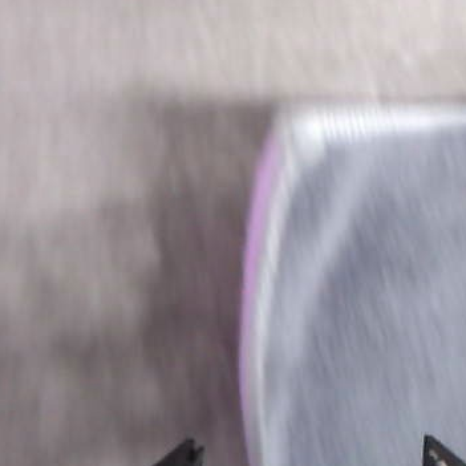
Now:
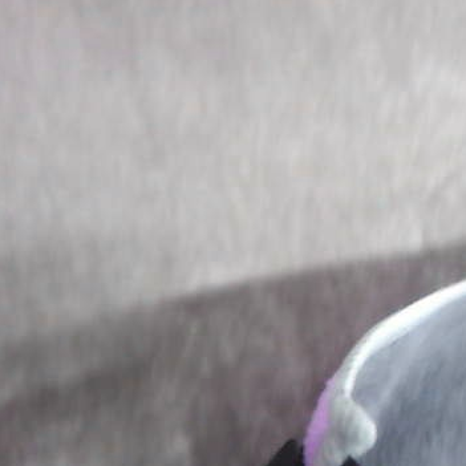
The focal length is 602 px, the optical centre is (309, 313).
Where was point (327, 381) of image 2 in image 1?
moved
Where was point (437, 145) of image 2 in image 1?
[393, 8]
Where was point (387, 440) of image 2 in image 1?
[342, 268]
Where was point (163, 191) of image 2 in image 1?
[132, 13]
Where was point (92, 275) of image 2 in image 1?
[66, 79]
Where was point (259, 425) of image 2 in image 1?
[223, 237]
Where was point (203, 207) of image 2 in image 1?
[169, 33]
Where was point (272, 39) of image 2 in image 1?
out of view
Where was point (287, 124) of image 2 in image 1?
out of view
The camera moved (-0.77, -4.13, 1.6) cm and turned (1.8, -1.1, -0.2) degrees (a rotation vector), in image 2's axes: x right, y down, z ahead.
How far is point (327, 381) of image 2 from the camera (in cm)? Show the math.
Match in image 1: it moved, so can't triangulate
Estimated depth ≈ 15.4 cm
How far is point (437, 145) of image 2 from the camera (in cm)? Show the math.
Match in image 1: (393, 8)
Lens distortion: small
Without the rotation = (393, 8) rotated by (-1.8, 1.1, 0.2) degrees = (404, 31)
Shift in y = 31 − 145 = -114 px
Pixels from centre = 31 − 313 = -282 px
Depth = (focal length × move down − pixels from centre × move ahead) ÷ shift = (602 × (-4.13) − (-282) × 1.6) ÷ (-114) = (-2486.26 − (-451.2)) ÷ (-114) = -2035.06 ÷ (-114) = 17.9 cm
